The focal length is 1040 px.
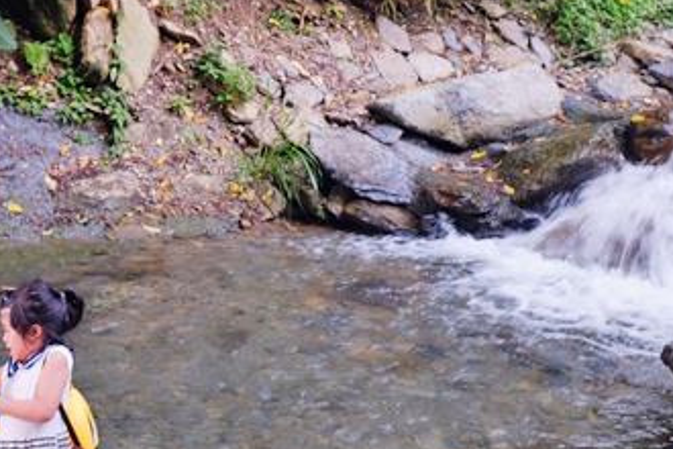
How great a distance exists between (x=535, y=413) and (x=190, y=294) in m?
2.06

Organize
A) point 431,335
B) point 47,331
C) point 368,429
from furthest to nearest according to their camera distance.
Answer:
point 431,335, point 368,429, point 47,331

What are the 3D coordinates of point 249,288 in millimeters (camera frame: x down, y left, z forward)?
(343, 465, 5577)

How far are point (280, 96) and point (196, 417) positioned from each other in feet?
13.3

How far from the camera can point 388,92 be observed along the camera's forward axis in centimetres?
802

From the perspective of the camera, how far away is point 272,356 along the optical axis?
4604mm

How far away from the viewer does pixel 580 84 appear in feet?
28.8

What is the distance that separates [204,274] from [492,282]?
5.31 ft

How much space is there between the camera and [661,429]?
13.0 feet

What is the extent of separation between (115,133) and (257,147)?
0.99 meters

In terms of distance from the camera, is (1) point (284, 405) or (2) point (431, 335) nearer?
(1) point (284, 405)

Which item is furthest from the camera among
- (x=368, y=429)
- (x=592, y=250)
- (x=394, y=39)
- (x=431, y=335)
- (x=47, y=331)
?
(x=394, y=39)

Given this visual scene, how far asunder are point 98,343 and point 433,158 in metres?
3.59

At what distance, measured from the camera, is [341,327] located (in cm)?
503

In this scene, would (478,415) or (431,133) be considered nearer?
(478,415)

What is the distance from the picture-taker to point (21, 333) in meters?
2.70

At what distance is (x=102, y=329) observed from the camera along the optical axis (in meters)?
4.84

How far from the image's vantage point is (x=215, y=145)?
23.6 feet

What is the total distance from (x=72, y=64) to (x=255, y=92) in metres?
1.31

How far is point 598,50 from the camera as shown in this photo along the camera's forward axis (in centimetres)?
912

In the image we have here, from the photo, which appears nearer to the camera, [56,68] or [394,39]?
[56,68]

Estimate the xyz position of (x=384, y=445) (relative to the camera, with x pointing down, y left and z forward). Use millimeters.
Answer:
(792, -171, 3756)

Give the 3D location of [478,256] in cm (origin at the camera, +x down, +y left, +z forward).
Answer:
(20, -88, 652)
